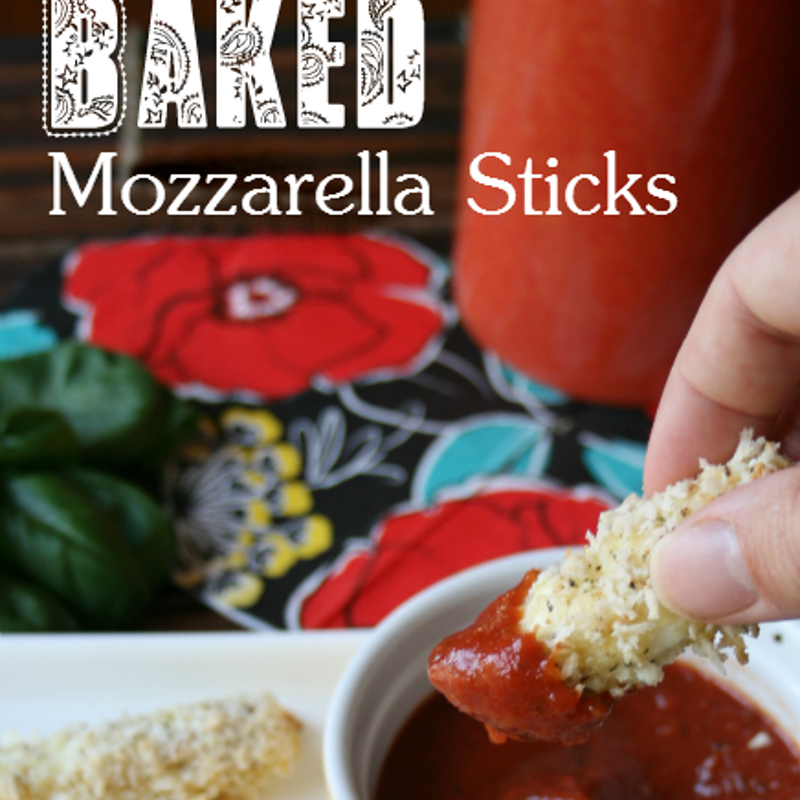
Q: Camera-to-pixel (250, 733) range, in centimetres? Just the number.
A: 38.9
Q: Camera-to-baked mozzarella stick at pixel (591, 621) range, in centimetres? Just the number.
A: 31.4
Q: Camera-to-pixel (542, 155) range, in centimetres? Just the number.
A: 47.7
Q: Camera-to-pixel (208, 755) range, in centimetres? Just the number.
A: 38.6
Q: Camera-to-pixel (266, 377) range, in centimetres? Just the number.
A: 52.3
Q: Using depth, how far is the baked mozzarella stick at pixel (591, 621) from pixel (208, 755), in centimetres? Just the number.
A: 10.0
